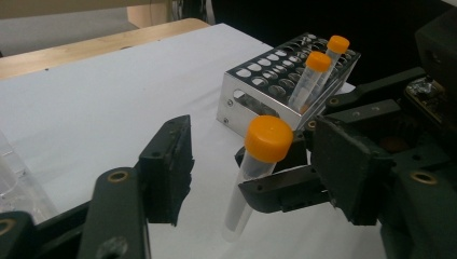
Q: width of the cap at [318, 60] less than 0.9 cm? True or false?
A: False
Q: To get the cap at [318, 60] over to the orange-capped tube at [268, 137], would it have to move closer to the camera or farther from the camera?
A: Closer
